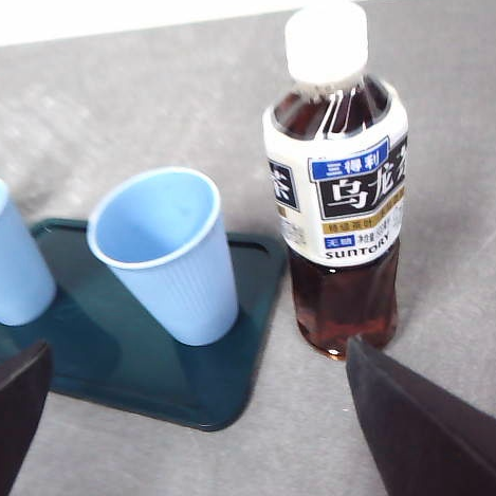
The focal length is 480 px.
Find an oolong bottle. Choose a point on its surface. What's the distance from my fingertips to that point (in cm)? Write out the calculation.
Where the fingertips would meet: pixel (202, 355), depth ≈ 12.3 cm
Oolong bottle: pixel (336, 179), depth ≈ 19.7 cm
Ahead = object depth - fingertip depth = 19.7 - 12.3 = 7.4 cm
Right of the fingertips ≈ 5.6 cm
Down from the fingertips ≈ -5.5 cm
Distance = √(ahead² + right² + down²) = √(7.4² + 5.6² + (-5.5)²) = 10.8 cm
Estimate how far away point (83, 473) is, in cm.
30.3
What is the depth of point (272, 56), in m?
0.586
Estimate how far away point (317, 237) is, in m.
0.225
